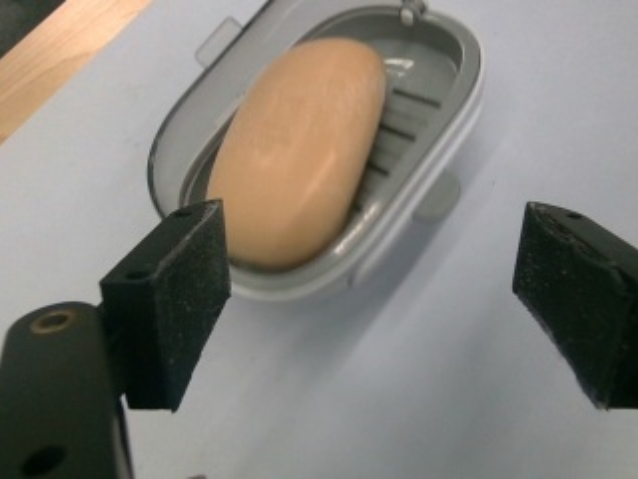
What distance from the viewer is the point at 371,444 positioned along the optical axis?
0.17m

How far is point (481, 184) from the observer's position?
193 millimetres

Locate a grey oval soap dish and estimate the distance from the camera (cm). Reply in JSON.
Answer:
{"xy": [427, 140], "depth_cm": 15.1}

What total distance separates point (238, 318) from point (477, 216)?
0.12m

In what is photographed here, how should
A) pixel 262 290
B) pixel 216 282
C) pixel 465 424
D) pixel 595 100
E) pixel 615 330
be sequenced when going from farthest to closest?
pixel 595 100 > pixel 465 424 > pixel 262 290 > pixel 216 282 > pixel 615 330

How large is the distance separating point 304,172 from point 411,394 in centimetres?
10.1

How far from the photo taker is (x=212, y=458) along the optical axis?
7.01 inches

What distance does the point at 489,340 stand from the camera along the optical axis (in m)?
0.18

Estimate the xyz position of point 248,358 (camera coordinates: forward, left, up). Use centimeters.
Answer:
(18.6, 3.0, -5.0)

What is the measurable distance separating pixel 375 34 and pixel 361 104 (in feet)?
0.16

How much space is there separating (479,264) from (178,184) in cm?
12.8

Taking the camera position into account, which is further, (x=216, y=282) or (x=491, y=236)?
(x=491, y=236)

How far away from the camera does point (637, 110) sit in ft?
0.63

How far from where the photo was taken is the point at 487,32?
0.21m

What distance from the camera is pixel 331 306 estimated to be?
187 mm

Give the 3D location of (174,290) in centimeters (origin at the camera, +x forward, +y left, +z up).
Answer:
(8.2, 2.7, -0.9)

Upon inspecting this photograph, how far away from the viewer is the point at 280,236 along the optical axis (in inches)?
5.62

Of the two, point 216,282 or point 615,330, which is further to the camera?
point 216,282
